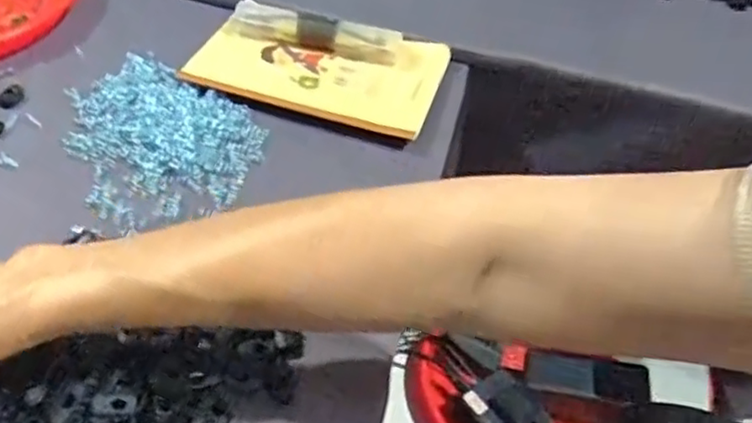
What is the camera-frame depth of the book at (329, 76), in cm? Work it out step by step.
Edges: (208, 38), (435, 96)
Real size parallel to the image plane ~ 20.6 cm
Size in pixels = sqrt((435 - 208)**2 + (96 - 38)**2) = 234 px
Focal length ~ 670 px
Depth = focal length * real size / size in pixels = 670 * 20.6 / 234 = 59.0 cm
